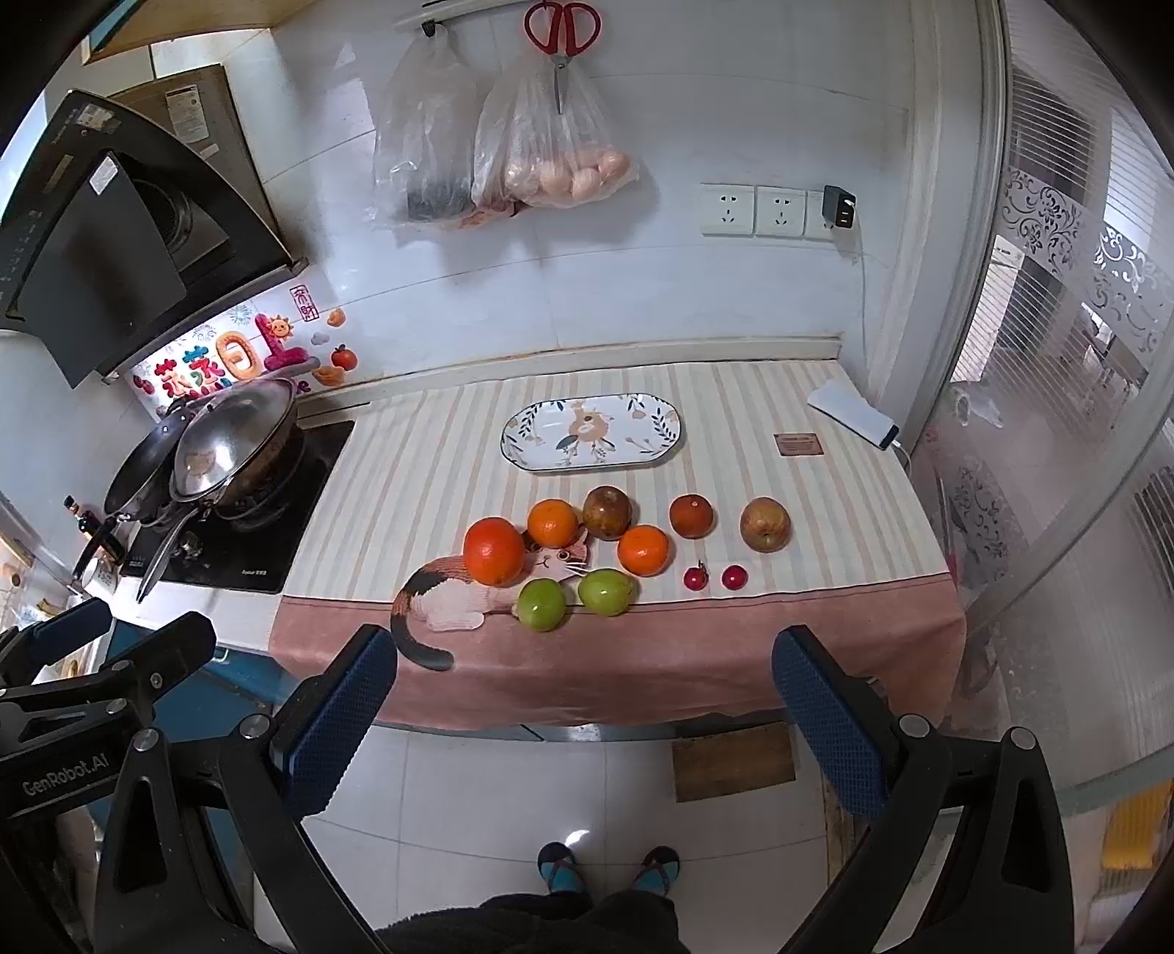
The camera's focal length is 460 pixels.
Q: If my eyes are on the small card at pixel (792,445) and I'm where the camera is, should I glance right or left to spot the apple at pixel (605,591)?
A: left
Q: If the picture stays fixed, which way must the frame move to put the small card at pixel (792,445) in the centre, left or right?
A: right
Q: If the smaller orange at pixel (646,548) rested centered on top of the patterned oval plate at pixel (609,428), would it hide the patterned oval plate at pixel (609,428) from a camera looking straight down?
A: no
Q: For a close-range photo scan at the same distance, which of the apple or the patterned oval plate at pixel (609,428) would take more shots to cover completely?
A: the patterned oval plate
